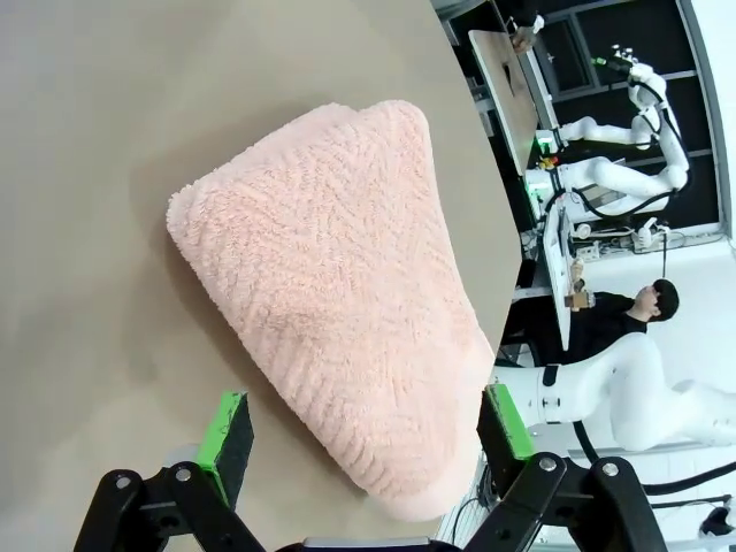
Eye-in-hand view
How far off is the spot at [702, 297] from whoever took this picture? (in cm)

300.2 centimeters

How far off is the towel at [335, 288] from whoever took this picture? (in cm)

19.5 centimeters

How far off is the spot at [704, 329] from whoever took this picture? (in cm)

274.3 centimeters

